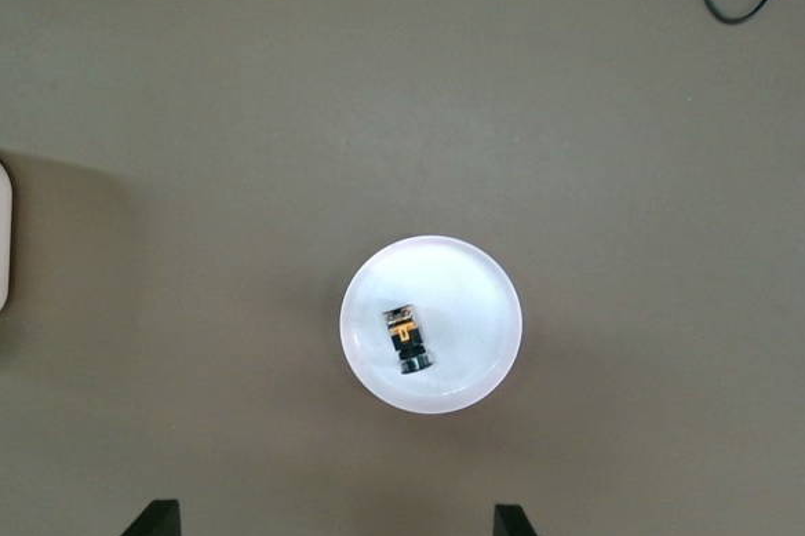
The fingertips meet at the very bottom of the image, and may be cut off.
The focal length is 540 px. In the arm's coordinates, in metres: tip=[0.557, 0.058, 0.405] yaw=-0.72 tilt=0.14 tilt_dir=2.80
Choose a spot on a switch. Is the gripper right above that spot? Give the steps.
Switch: pixel (408, 338)
Where the gripper would land: (410, 319)
Offset right in the image ≈ -0.001 m
Offset up in the image ≈ -0.020 m
Image right, in the arm's axes = (cos(yaw), sin(yaw)) = (cos(-0.72), sin(-0.72)) = (0.752, -0.659)
Image up, in the arm's axes = (-sin(yaw), cos(yaw)) = (0.659, 0.752)
Move = offset right × image right + offset up × image up = -0.001 × (0.752, -0.659) + (-0.020) × (0.659, 0.752) = (-0.014, -0.014) m
Goal = tip + move = (0.557, 0.058) + (-0.014, -0.014) = (0.543, 0.044) m
Length of the move = √((-0.014)² + (-0.014)²) = 0.01980 m
Lined up (within 0.02 m)? 0.01980 < 0.02, so yes
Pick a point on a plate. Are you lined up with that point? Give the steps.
Plate: pixel (477, 288)
Where the gripper would land: (410, 319)
Offset right in the image ≈ 0.068 m
Offset up in the image ≈ 0.029 m
Image right, in the arm's axes = (cos(yaw), sin(yaw)) = (cos(-0.72), sin(-0.72)) = (0.752, -0.659)
Image up, in the arm's axes = (-sin(yaw), cos(yaw)) = (0.659, 0.752)
Move = offset right × image right + offset up × image up = 0.068 × (0.752, -0.659) + 0.029 × (0.659, 0.752) = (0.070, -0.023) m
Goal = tip + move = (0.557, 0.058) + (0.070, -0.023) = (0.627, 0.035) m
Length of the move = √(0.070² + (-0.023)²) = 0.074 m
Lined up (within 0.02 m)? 0.074 ≥ 0.02, so no
